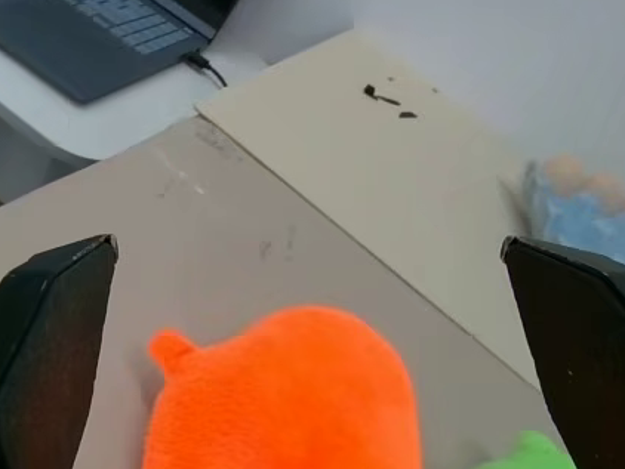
Query: What depth would a depth sensor at the camera report for the toy at (289, 432) (millimeters)?
Result: 184 millimetres
Query: The spot at pixel (292, 388) — depth (millimeters)?
Result: 191 millimetres
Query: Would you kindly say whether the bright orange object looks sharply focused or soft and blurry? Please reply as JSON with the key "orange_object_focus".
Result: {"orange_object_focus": "soft and blurry"}
Query: What depth would a depth sensor at the camera report for the spot at pixel (141, 89) (millimeters)?
Result: 479 millimetres
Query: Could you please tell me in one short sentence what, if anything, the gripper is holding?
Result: The gripper does not appear to be holding anything.
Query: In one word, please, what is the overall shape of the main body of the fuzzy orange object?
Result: Round
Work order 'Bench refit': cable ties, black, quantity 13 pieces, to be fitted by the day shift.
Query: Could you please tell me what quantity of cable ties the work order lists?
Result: 13 pieces
